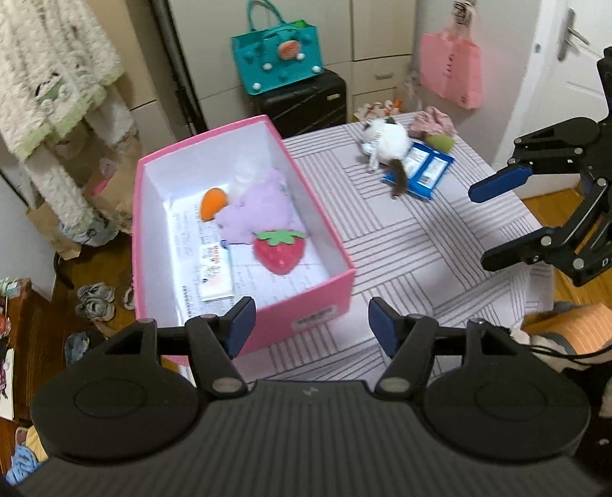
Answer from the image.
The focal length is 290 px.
Tell me how far into the scene the pink box near 317,290 sits, measured from the camera. [metres] Format: JSON
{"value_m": 0.233}

What depth would a depth sensor at the camera report for the spot at 212,275 in metres? Format: JSON
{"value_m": 0.341}

Locate a pink bag with one point. Format: JSON
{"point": [451, 70]}

From the camera, how far is the spot at 344,299 in metres? Format: JSON
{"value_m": 0.278}

Tell me the distance from the viewpoint to the white plush cat. [metres] Format: JSON
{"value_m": 0.425}

